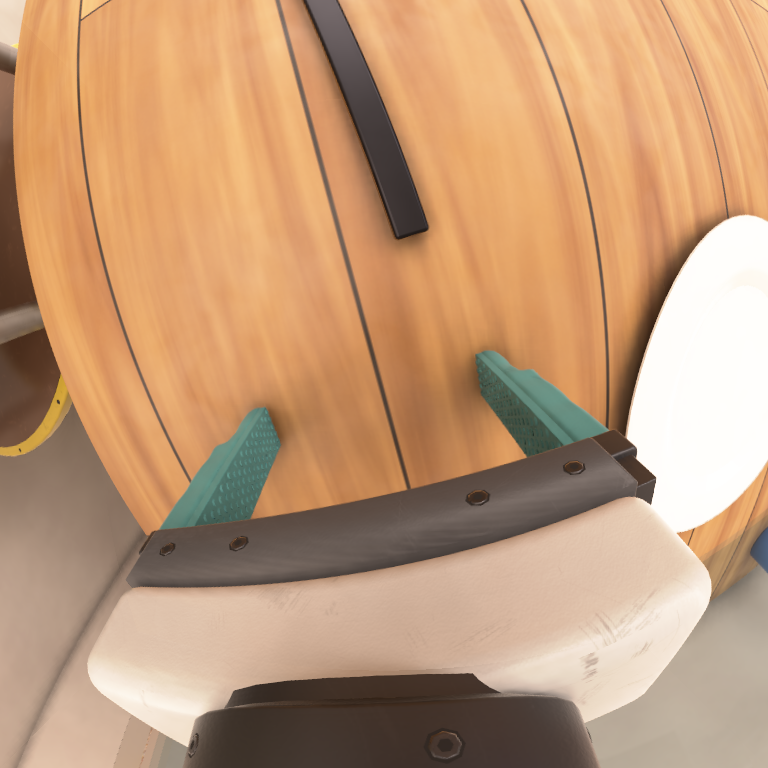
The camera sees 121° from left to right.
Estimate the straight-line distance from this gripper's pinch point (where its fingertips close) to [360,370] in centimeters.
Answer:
1.8

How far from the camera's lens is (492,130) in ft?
0.462

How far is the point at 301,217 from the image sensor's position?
0.503ft

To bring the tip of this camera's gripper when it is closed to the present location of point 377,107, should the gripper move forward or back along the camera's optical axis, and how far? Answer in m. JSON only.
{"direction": "back", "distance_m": 0.058}

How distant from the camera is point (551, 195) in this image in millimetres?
152

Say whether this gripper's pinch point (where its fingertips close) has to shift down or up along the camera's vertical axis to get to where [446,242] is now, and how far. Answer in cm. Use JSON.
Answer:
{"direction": "up", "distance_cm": 7.5}

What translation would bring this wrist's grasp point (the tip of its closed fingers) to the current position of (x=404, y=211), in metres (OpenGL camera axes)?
(0.014, 0.083, 0.041)

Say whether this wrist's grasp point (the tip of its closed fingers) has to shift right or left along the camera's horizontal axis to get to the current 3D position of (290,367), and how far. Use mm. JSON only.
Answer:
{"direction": "left", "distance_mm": 41}

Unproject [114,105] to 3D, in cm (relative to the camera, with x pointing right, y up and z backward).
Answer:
(-15.0, 15.5, -12.0)

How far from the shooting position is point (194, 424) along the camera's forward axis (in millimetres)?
186

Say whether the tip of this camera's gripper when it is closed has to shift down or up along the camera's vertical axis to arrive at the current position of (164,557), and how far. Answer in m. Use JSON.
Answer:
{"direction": "down", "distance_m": 0.031}

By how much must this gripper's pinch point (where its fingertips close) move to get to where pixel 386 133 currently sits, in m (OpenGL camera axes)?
(0.006, 0.117, 0.054)

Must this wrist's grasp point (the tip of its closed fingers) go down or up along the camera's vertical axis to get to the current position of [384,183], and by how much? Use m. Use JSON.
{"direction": "up", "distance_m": 0.095}

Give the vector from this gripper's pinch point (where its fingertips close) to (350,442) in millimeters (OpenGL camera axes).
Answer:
(-13, -22, -8)

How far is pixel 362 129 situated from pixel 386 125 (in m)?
0.011

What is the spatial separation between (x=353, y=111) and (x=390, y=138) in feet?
0.069

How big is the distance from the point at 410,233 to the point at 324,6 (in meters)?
0.129

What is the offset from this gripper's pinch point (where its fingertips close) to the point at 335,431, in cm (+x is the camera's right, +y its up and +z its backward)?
(-2.0, -1.6, -0.5)

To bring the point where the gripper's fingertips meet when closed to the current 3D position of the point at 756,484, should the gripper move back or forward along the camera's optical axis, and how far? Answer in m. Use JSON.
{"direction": "forward", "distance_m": 0.055}

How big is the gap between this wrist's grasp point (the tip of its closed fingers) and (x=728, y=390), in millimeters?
268
